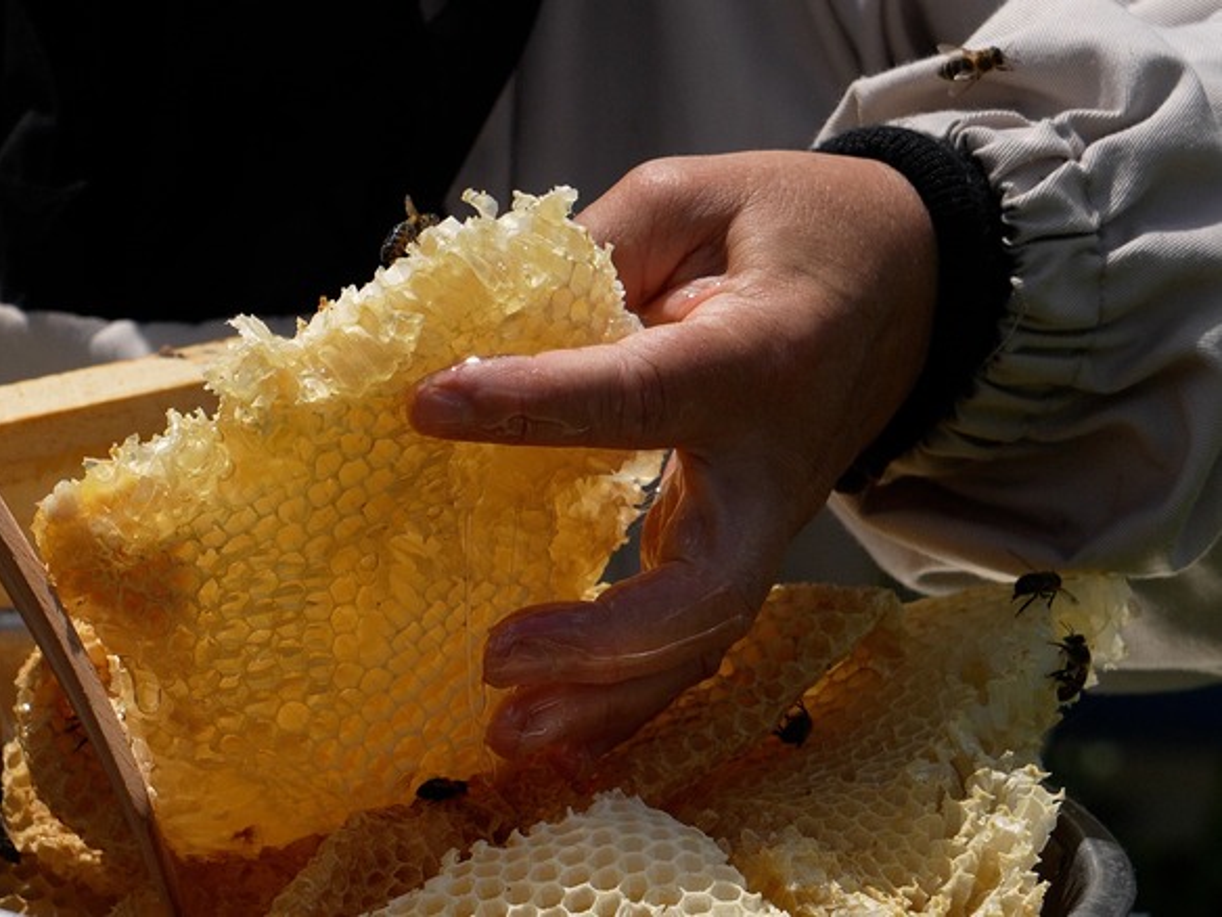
**How far off is the black knitted cuff from whoever took this picture? In cm, please. Just the number.**
53.9

